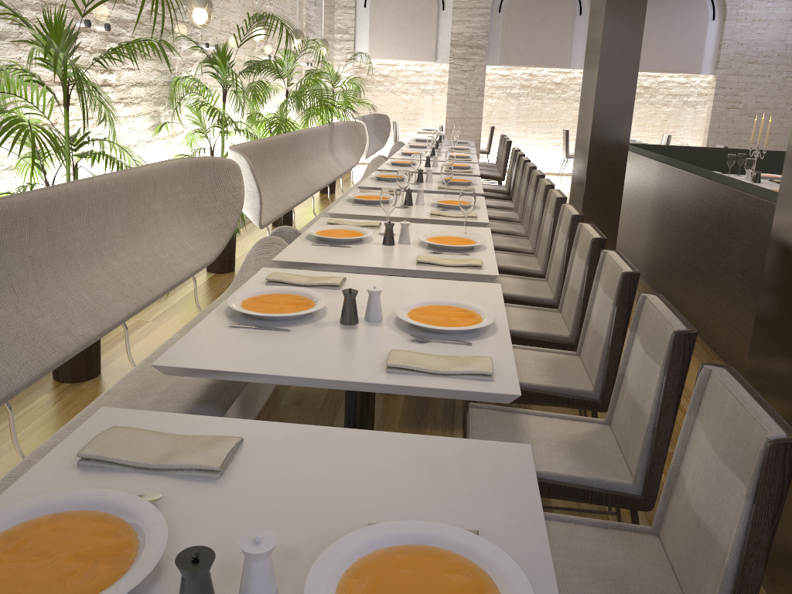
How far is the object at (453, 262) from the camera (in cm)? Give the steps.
Edges: (416, 259), (482, 264)
Physical size ≈ 28.1 cm
Size in the image = √((482 - 416)² + (264 - 259)²) = 66 px
Focal length ≈ 690 px
Depth = focal length × physical size / size in the image = 690 × 28.1 / 66 = 293.8 cm
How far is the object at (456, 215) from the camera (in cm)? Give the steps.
Edges: (429, 213), (477, 216)
Physical size ≈ 28.2 cm
Size in the image = √((477 - 429)² + (216 - 213)²) = 48 px
Depth = focal length × physical size / size in the image = 690 × 28.2 / 48 = 405.4 cm
